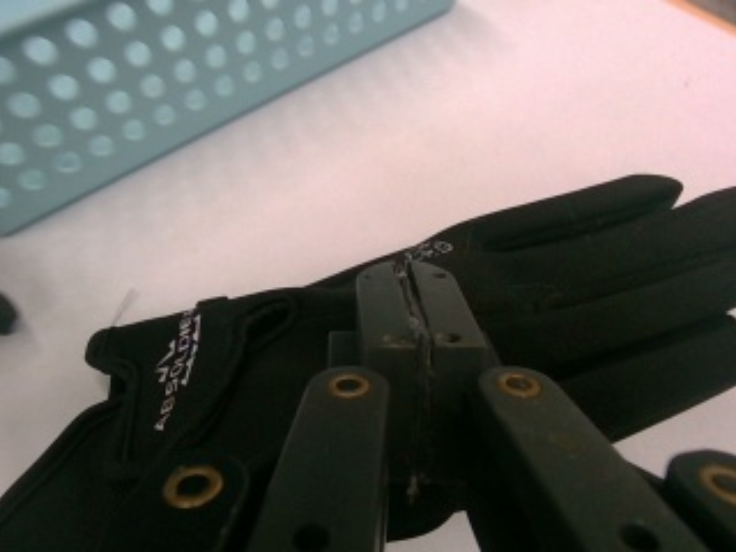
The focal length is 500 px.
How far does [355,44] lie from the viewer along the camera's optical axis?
0.26 metres

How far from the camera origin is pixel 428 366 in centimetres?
7.8

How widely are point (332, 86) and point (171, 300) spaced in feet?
0.45

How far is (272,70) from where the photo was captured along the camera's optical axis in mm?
239

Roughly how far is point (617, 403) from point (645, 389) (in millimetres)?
11

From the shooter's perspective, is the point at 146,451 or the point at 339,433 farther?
the point at 146,451

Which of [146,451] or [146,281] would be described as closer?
[146,451]

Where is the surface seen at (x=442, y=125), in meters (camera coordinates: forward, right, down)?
(0.244, 0.036, -0.073)

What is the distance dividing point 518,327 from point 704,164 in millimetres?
140

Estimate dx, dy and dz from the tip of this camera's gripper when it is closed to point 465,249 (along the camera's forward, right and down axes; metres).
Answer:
(0.077, 0.030, -0.016)

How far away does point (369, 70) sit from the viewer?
0.26 m

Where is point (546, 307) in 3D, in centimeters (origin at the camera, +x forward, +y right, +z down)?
(17.4, 6.2, 1.1)

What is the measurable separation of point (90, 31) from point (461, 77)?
17.1 centimetres

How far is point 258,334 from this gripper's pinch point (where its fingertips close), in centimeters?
8.0

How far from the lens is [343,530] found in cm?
4.8

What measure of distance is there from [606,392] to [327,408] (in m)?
0.12

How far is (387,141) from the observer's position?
9.43 inches

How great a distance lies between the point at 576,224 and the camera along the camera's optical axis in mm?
194

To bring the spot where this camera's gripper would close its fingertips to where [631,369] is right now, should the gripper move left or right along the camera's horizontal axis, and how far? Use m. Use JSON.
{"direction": "right", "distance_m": 0.078}

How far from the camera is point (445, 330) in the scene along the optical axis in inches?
3.21

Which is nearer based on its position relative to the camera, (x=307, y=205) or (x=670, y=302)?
(x=670, y=302)

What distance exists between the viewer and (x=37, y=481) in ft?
0.52

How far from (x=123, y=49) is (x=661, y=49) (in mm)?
269

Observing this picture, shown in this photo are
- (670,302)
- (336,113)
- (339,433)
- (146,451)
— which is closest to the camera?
(339,433)

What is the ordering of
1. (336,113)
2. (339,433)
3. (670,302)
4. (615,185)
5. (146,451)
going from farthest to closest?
1. (336,113)
2. (615,185)
3. (670,302)
4. (146,451)
5. (339,433)

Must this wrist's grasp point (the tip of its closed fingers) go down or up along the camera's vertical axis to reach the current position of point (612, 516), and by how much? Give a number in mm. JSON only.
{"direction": "down", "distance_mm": 17}

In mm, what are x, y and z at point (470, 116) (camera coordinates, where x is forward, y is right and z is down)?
(247, 50, -79)
